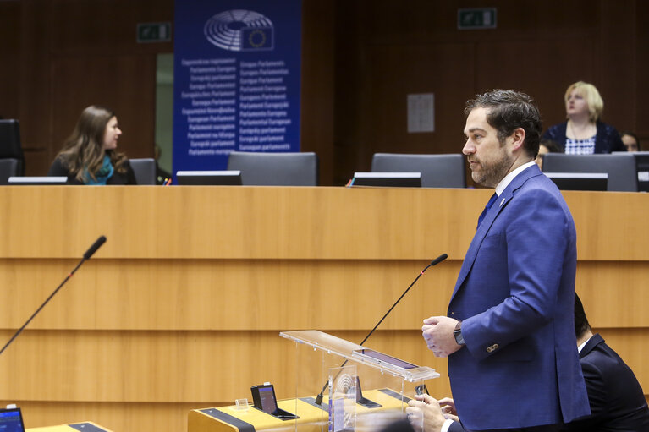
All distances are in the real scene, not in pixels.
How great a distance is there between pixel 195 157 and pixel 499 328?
914 centimetres

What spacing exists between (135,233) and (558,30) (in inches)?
283

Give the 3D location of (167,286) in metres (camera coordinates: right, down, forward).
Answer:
(-0.61, 0.27, 5.72)

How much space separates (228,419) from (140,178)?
4.19 meters

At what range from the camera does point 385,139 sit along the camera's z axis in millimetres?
12861

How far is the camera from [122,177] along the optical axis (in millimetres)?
7736

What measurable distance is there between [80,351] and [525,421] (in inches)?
113

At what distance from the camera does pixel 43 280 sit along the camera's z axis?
18.8 ft

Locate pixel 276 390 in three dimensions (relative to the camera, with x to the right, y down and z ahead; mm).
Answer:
(-184, 665, 5615)

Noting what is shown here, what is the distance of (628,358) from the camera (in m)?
5.70

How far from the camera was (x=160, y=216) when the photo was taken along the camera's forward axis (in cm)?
578

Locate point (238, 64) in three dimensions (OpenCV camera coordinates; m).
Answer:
(-0.70, -1.23, 11.96)

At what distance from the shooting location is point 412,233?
227 inches

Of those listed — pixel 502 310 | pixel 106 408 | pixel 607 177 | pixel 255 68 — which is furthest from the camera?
pixel 255 68

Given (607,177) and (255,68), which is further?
(255,68)

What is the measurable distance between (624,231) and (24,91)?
8641 millimetres

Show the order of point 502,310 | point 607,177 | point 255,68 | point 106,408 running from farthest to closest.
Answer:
point 255,68
point 607,177
point 106,408
point 502,310

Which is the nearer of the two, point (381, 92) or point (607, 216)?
point (607, 216)

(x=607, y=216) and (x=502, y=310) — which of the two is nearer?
(x=502, y=310)

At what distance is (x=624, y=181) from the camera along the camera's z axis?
709 cm

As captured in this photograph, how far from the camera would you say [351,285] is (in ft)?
18.8

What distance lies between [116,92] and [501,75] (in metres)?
3.48

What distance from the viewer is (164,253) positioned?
5.73 metres
